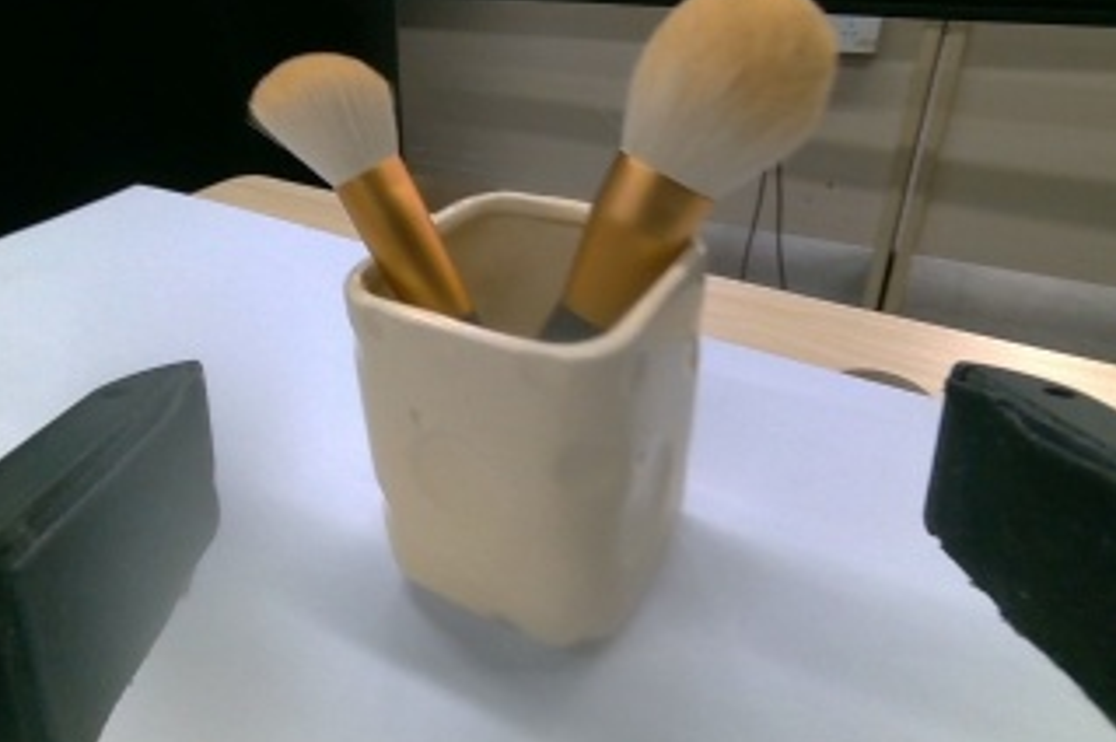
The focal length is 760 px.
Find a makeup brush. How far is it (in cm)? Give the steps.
Pixel: (320, 103)
Edge pixels: (288, 61), (453, 265)
Apparent size = √((453 - 288)² + (265 - 61)²) = 262 px
Real size ≈ 6.6 cm
Depth = focal length × real size / apparent size = 760 × 6.6 / 262 = 19.1 cm
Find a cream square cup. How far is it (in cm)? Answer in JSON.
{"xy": [526, 428], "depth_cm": 17.7}
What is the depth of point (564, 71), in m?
1.531
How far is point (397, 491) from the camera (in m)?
0.220
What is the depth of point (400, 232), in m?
0.199
